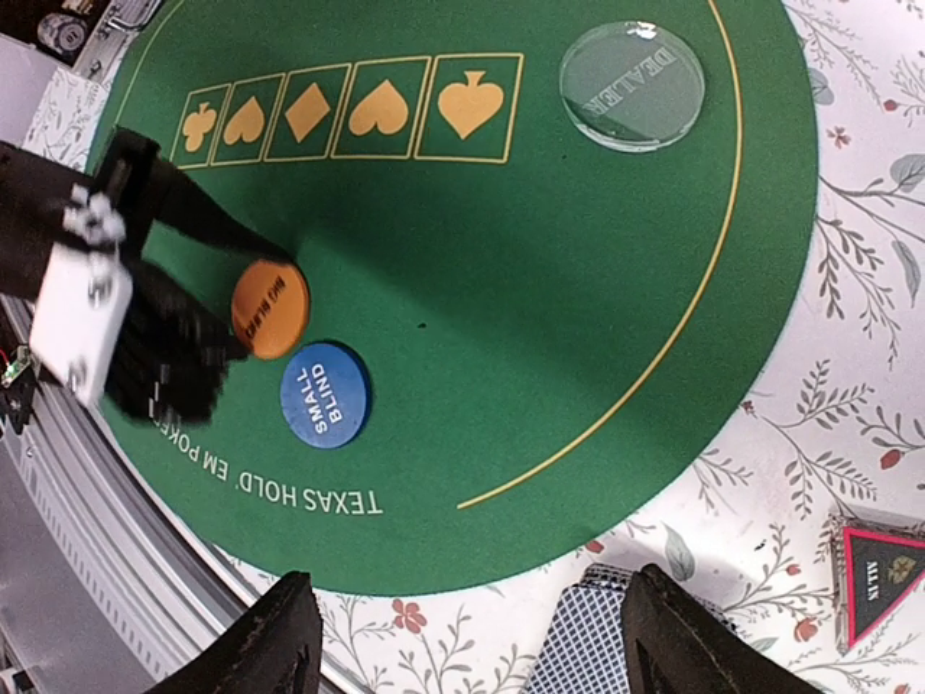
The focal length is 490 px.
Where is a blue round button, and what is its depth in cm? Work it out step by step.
Pixel: (325, 398)
Edge pixels: (325, 343), (325, 448)
Span in pixels = 448 - 343 = 105 px
Real span: about 4.8 cm
Distance = focal length * real span / span in pixels = 490 * 4.8 / 105 = 22.4 cm
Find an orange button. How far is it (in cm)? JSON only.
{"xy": [270, 300], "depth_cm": 22.7}
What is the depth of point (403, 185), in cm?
21.0
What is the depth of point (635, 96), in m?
0.17
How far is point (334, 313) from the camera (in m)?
0.22
